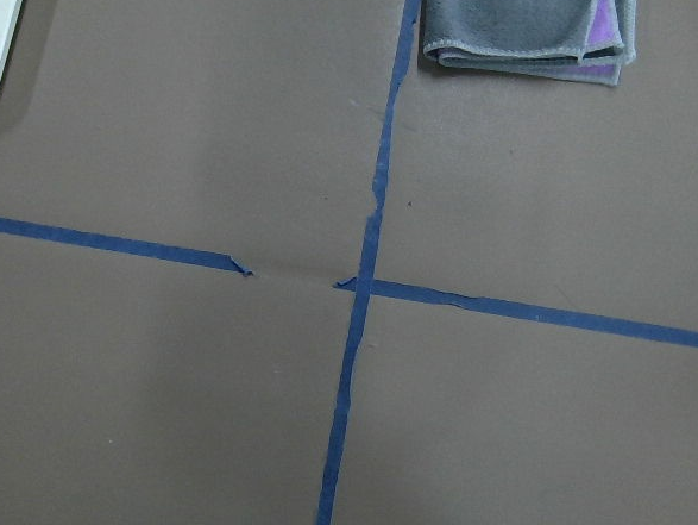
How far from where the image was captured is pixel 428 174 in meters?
0.36

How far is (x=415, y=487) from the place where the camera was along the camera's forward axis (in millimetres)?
350

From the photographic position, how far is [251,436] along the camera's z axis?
0.36 metres

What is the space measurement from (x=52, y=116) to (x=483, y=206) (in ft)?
0.97

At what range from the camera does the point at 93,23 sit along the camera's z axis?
0.38 metres

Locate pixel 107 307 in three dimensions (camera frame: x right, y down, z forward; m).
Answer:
(-0.160, 0.030, 0.364)

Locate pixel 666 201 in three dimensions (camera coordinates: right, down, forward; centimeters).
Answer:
(20.5, -3.9, 35.4)

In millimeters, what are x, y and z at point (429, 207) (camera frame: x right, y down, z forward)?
(53, -36, 360)

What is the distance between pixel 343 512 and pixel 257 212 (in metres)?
0.20

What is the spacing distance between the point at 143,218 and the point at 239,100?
0.334ft

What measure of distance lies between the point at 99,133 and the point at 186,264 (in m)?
0.11

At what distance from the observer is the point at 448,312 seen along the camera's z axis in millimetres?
356

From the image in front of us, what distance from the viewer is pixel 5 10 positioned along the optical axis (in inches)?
14.76

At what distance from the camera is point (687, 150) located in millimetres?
355

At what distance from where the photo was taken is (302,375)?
0.36m

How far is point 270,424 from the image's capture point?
35.6cm

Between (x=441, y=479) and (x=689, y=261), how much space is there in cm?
21.0

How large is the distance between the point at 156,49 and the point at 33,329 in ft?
0.67
